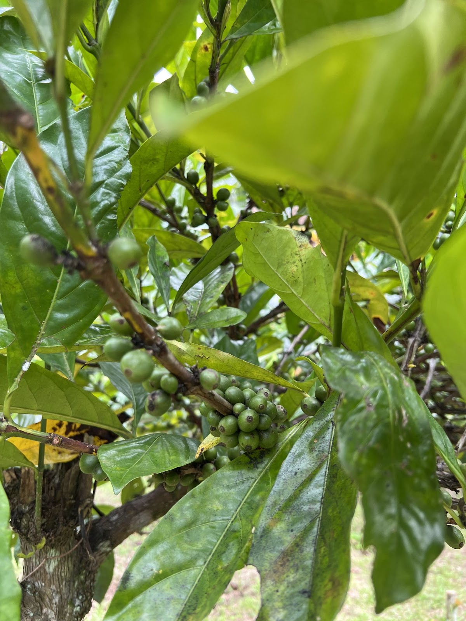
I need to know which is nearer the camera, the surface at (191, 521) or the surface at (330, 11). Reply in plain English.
The surface at (330, 11), I think.
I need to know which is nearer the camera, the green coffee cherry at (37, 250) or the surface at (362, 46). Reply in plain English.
The surface at (362, 46), I think.
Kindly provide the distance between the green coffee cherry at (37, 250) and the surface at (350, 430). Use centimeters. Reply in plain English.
Roughly 15 centimetres.
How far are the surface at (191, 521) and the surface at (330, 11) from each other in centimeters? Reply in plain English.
It comes to 27 centimetres.
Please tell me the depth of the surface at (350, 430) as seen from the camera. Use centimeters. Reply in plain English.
Somewhere near 24 centimetres.
